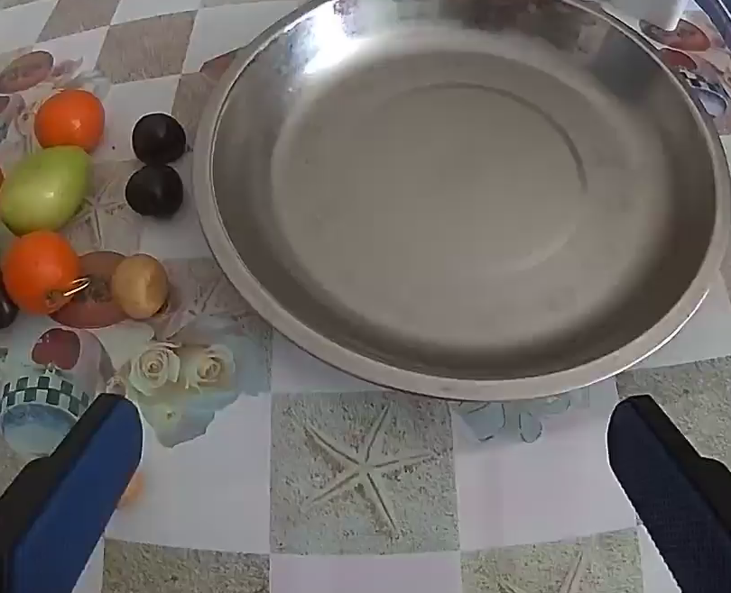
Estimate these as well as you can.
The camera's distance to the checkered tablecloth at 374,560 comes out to 17.9 cm.
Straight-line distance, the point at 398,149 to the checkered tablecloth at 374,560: 18.1 cm.
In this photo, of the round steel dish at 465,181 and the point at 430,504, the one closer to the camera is the point at 430,504.
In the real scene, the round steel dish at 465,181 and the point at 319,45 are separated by 10.8 cm, point to point.
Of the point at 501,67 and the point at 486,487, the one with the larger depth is the point at 501,67.
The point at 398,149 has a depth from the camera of 25.7 cm.
